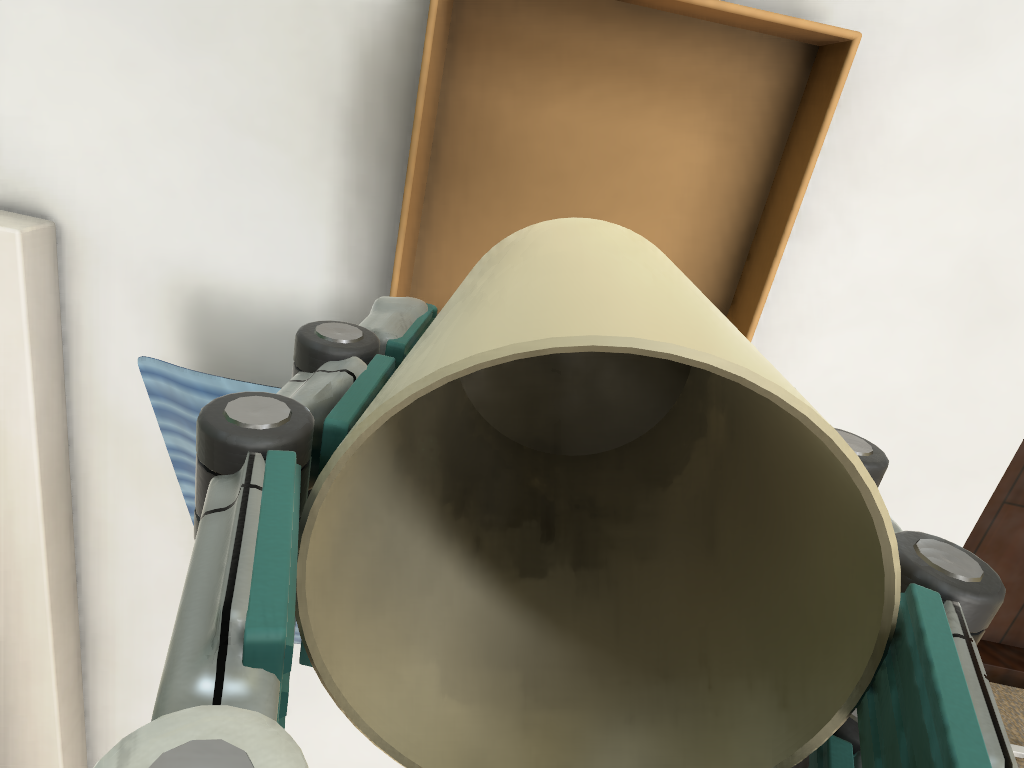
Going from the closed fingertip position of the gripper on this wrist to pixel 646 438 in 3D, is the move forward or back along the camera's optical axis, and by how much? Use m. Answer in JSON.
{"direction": "forward", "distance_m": 0.039}

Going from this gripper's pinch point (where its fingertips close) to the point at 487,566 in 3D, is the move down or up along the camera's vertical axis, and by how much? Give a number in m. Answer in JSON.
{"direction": "down", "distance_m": 0.020}

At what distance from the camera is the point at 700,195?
0.296 metres

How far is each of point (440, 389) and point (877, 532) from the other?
0.106 metres

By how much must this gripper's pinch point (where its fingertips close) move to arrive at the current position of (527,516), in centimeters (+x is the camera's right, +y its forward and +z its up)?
(-0.7, 1.8, -1.4)

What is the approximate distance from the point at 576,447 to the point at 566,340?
0.121 metres

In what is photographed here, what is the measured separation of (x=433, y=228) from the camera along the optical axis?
309 millimetres

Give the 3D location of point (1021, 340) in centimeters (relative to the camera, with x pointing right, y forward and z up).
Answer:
(23.1, 31.4, 2.0)

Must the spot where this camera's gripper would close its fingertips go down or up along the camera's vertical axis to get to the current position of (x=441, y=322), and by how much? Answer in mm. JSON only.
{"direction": "up", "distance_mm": 27}

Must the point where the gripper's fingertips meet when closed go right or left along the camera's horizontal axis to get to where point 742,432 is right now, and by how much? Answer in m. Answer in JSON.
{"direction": "right", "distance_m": 0.035}

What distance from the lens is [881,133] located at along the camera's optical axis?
0.936 feet

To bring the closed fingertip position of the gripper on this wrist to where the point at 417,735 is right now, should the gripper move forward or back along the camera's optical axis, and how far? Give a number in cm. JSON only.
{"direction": "back", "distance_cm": 4.4}

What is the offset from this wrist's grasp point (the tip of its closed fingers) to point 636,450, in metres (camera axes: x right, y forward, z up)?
(0.022, 0.037, 0.000)

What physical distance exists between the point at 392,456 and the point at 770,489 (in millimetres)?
68

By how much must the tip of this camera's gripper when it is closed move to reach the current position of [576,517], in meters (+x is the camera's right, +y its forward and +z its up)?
(0.005, 0.020, -0.015)

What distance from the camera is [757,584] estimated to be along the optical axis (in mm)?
119

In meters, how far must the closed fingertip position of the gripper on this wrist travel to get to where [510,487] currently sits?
0.029

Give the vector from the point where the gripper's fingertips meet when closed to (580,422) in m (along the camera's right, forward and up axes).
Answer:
(0.008, 0.042, 0.007)

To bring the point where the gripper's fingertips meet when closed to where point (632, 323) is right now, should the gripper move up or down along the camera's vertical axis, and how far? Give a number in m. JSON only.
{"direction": "up", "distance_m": 0.024}

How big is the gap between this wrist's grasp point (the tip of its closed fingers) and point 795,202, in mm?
173
